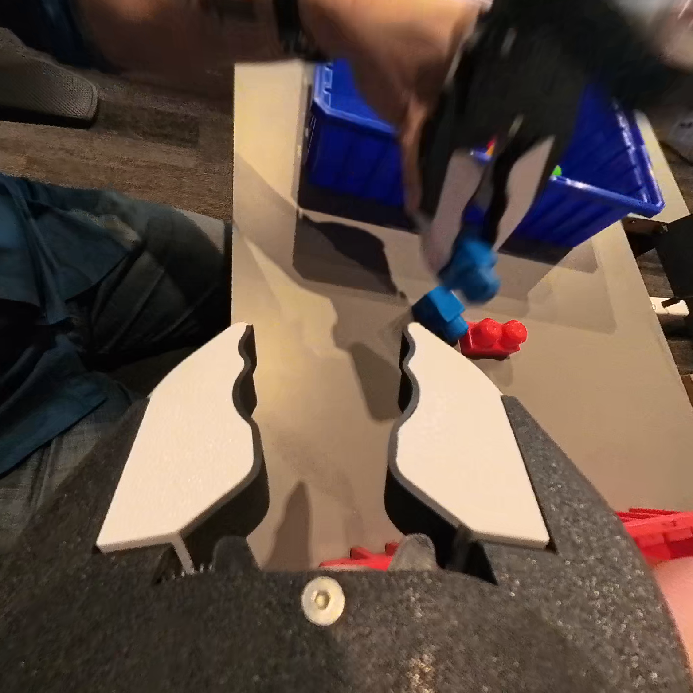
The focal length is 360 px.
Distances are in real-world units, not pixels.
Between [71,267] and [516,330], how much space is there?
1.719 ft

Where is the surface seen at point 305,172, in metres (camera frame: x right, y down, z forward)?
(-0.049, -0.204, 0.418)

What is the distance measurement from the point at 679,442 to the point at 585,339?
16.7 cm

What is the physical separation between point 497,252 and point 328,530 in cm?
38.8

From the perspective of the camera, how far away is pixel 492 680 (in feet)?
0.142

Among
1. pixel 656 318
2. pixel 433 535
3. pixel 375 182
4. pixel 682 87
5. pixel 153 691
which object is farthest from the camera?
pixel 656 318

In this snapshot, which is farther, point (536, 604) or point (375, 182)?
point (375, 182)

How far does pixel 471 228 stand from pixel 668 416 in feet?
1.328

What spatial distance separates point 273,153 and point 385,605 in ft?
1.498

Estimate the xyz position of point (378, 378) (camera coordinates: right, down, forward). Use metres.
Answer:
(0.032, 0.031, 0.361)

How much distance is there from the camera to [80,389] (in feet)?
1.354

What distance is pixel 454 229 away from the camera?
246 millimetres

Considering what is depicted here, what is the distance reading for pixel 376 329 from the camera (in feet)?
1.242

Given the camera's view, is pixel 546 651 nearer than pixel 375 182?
Yes

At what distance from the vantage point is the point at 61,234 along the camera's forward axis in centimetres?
42.3

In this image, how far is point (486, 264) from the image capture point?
0.261 m

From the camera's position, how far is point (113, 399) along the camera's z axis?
44.6 cm

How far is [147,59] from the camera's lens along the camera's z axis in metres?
0.292

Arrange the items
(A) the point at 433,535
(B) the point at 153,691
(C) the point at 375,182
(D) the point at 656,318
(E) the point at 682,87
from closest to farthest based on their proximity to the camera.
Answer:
(B) the point at 153,691 < (A) the point at 433,535 < (E) the point at 682,87 < (C) the point at 375,182 < (D) the point at 656,318

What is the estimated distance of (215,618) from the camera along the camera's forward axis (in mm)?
47

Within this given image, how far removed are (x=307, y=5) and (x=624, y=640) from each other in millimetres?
309

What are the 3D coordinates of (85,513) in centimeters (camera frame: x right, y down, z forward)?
(-4.7, 3.0, 6.3)

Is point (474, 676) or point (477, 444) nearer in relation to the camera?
point (474, 676)
